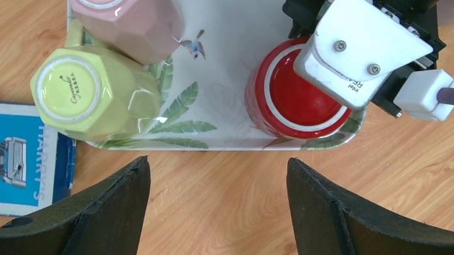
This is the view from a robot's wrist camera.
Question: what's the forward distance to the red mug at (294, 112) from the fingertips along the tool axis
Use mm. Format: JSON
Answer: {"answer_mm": 81}

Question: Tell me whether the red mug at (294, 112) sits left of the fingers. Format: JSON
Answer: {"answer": false}

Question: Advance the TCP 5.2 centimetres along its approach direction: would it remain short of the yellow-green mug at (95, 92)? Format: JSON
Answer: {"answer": true}

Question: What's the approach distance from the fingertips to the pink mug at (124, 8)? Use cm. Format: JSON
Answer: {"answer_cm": 12.6}

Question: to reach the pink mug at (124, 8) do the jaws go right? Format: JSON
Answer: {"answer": false}

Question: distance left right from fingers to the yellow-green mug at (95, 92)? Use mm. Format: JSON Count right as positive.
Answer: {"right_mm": -88}

